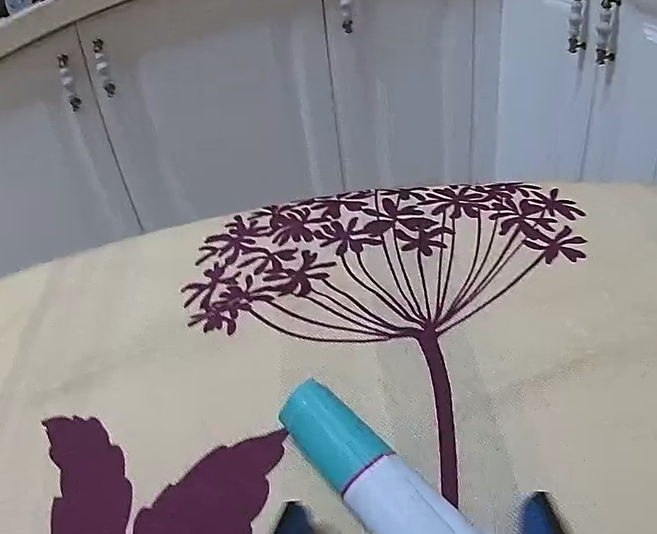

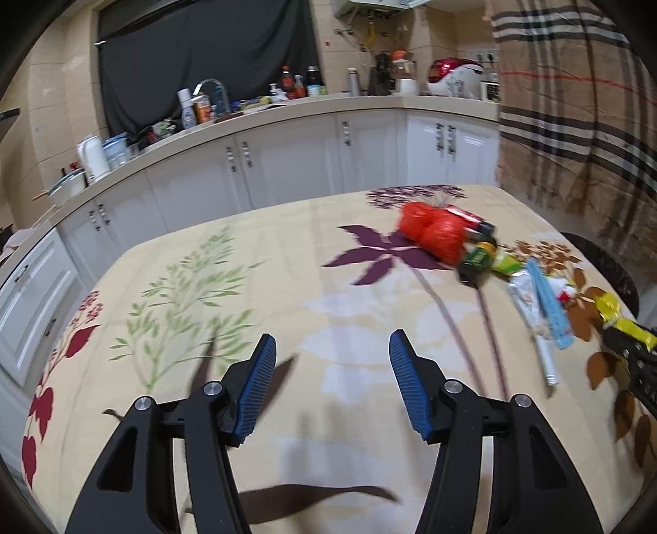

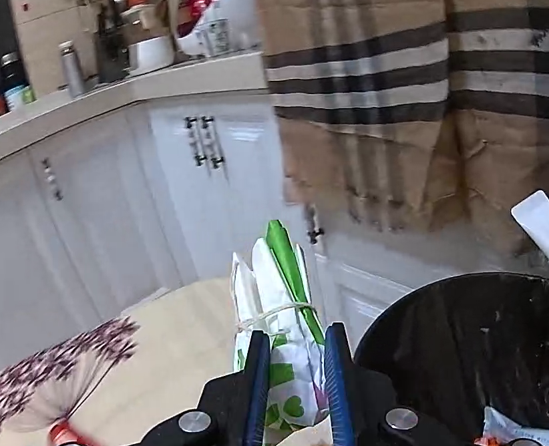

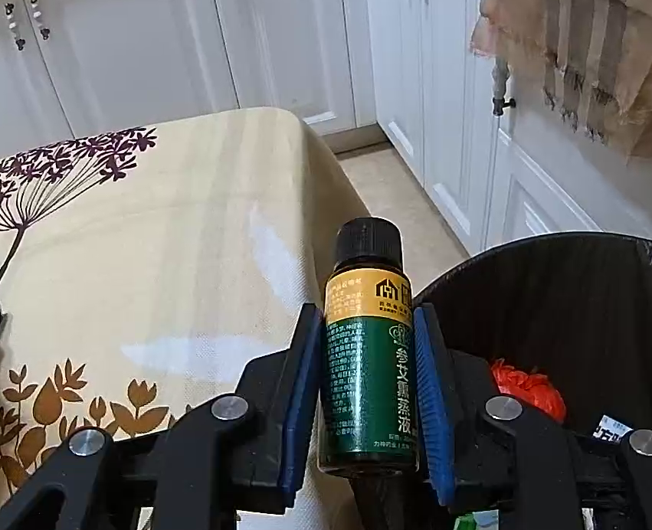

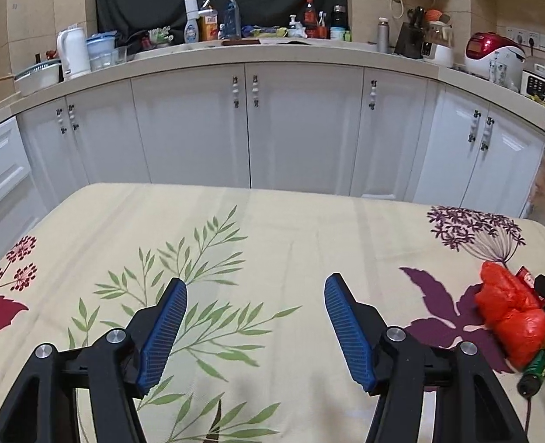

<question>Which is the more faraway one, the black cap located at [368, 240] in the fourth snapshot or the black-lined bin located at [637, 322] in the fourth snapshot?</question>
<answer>the black-lined bin</answer>
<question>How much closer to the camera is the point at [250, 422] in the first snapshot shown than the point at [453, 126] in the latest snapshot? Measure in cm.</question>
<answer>66.2cm</answer>
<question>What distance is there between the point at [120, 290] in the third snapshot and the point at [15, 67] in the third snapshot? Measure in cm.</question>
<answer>roughly 96.8cm</answer>
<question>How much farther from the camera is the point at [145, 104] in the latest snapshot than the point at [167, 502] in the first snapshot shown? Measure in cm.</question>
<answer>72.9cm</answer>
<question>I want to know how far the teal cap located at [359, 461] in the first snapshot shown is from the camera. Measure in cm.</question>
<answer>roughly 11.5cm</answer>
